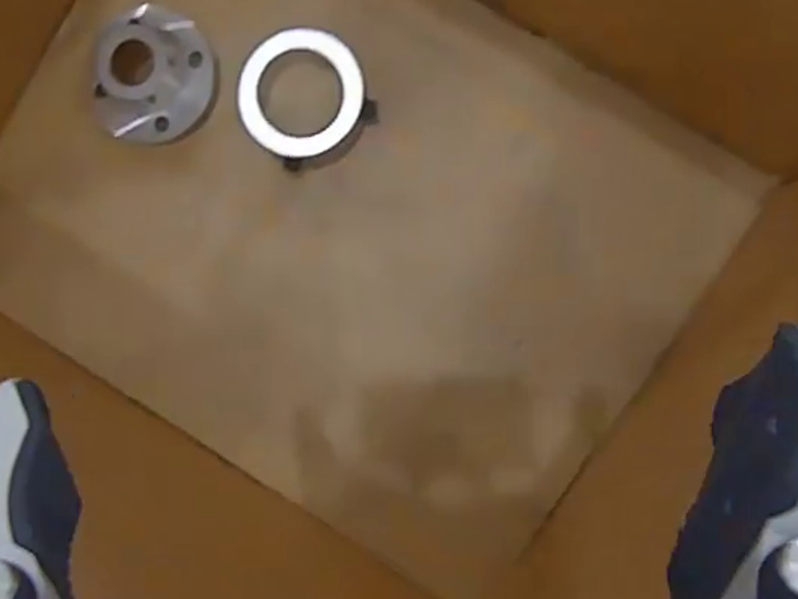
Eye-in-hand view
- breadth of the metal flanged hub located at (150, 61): 46 mm
